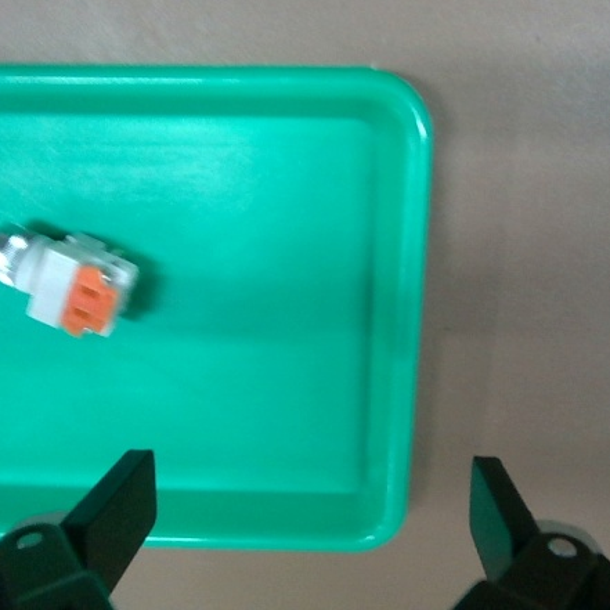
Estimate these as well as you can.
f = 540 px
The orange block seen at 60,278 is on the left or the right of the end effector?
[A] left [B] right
[A]
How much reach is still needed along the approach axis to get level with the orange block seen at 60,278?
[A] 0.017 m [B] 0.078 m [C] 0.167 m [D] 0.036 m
[B]
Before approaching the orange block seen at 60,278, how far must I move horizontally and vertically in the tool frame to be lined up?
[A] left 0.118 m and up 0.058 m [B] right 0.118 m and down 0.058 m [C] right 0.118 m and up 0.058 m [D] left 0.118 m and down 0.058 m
[A]
